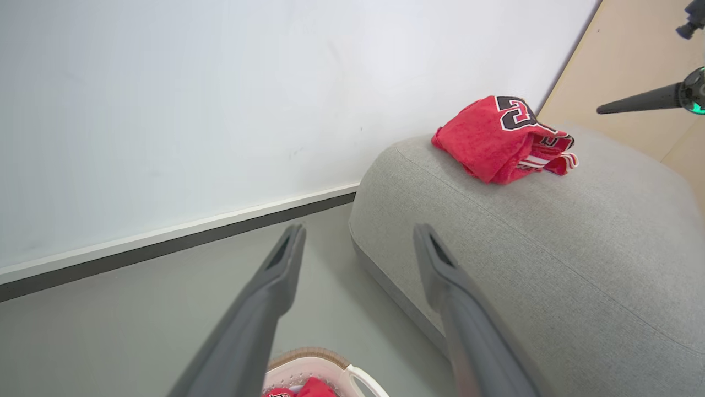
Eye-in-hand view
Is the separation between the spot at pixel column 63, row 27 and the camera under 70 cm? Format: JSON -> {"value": true}
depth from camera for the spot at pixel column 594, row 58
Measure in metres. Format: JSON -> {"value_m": 1.141}
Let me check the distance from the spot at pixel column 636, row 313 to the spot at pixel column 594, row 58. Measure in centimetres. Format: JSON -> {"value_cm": 139.7}
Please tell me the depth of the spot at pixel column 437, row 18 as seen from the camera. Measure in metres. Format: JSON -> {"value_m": 0.664}
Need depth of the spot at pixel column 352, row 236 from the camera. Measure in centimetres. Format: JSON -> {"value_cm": 60.1}
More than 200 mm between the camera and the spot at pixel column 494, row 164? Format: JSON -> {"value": true}
